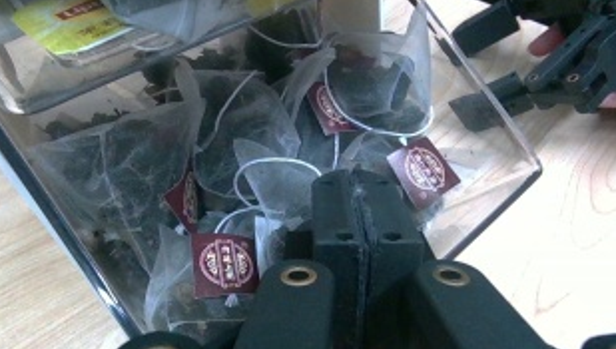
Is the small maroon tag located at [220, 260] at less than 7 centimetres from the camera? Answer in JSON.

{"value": false}

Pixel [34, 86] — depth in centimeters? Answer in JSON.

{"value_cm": 7.5}

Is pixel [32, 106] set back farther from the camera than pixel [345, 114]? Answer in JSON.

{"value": false}

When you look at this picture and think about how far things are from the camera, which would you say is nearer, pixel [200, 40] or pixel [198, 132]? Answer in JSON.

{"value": "pixel [200, 40]"}

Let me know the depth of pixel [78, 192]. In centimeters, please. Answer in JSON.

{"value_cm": 11.8}

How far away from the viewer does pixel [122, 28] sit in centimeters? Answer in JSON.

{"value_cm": 8.0}

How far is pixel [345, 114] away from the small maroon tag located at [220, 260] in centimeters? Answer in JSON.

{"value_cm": 7.0}

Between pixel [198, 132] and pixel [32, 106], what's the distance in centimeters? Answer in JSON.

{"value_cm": 5.7}

